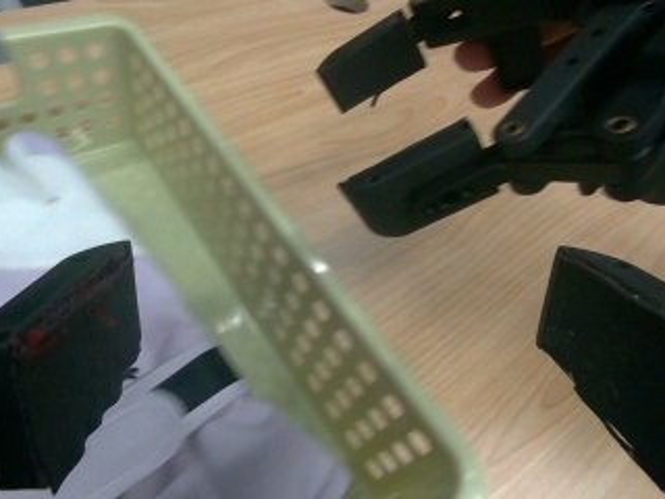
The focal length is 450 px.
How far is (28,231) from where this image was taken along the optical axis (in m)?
0.168

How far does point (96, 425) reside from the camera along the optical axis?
74 millimetres

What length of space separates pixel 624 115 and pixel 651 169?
1.5 centimetres

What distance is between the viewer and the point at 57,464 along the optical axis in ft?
0.206

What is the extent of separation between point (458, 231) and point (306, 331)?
6.50 inches

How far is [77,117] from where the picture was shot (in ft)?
0.872

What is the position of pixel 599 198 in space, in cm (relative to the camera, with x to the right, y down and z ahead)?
(21.6, -4.1, 38.2)

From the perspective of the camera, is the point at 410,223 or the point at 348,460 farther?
the point at 348,460

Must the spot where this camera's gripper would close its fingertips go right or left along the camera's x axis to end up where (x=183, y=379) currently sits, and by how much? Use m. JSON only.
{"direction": "left", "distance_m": 0.053}

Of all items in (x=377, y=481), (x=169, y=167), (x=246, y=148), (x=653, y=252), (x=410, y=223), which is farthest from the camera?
(x=653, y=252)

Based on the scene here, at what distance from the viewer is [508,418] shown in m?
0.251

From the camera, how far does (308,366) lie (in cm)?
21.2

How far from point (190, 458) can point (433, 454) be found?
0.084 m

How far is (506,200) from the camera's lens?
0.356 meters

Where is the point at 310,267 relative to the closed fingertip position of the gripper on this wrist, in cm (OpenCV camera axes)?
(-1.0, -0.1, 6.7)

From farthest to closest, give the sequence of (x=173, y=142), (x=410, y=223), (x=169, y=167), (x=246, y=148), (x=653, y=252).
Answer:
1. (x=653, y=252)
2. (x=246, y=148)
3. (x=169, y=167)
4. (x=173, y=142)
5. (x=410, y=223)

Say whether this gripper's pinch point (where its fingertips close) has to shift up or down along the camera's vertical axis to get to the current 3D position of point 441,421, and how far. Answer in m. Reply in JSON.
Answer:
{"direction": "down", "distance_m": 0.052}

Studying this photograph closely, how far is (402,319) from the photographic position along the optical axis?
0.272m

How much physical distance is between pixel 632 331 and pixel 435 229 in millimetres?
249

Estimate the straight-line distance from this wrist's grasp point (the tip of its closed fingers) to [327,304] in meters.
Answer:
0.068

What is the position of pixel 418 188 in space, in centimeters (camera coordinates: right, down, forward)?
(2.4, -1.7, 12.9)

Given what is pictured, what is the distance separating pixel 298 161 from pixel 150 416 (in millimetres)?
224

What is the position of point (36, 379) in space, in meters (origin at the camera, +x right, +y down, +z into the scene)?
(-0.040, 0.018, 0.058)

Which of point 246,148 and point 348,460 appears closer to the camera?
point 348,460

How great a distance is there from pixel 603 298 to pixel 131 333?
0.279ft

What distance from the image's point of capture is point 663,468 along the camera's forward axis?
7.1 centimetres

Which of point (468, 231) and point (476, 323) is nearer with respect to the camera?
point (476, 323)
